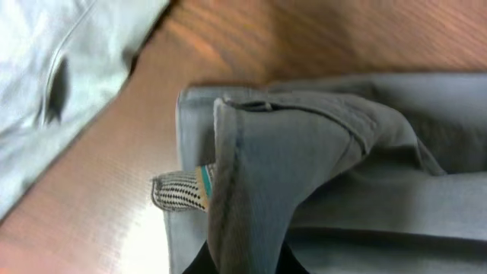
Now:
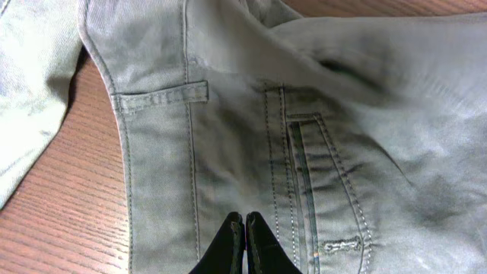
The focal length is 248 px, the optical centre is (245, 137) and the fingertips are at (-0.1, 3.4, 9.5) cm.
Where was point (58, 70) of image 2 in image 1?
[131, 45]
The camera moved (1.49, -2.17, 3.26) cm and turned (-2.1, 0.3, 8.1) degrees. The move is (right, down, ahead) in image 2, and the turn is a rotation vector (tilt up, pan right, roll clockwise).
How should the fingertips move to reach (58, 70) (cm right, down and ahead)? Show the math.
In image 1: (131, 45)
Lens distortion: small
With the camera's turn undone = (131, 45) rotated by (2.1, -0.3, -8.1) degrees = (115, 52)
Disparity in x = 115 - 58 = 57 px
Pixels from centre = 115 - 245 = -130 px
Depth = (focal length * move right - pixels from centre * move ahead) / disparity = (248 * 1.49 - (-130) * 3.26) / 57 = (369.52 - (-423.8)) / 57 = 793.32 / 57 = 13.9 cm
Right of the camera = (x - centre x) * depth / focal length = (58 - 245) * 13.9 / 248 = -10.5 cm
Down from the camera = (y - centre y) * depth / focal length = (70 - 137) * 13.9 / 248 = -3.8 cm
From the fingertips = (right, down, depth) - fingertips = (-10.5, -3.8, 13.9) - (-0.1, 3.4, 9.5) = (-10.4, -7.2, 4.4) cm
Between the fingers? no
